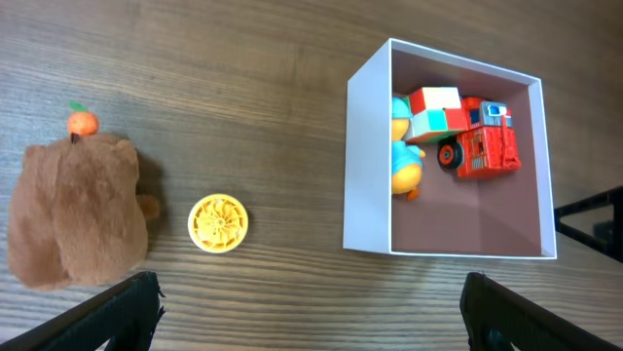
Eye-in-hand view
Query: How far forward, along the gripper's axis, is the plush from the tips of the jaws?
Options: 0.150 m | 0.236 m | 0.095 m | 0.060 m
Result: 0.095 m
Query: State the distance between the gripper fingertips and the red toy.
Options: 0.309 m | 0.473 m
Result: 0.309 m
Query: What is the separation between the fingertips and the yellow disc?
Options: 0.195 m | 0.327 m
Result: 0.195 m
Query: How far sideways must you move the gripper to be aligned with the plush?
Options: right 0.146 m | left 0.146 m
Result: left 0.146 m
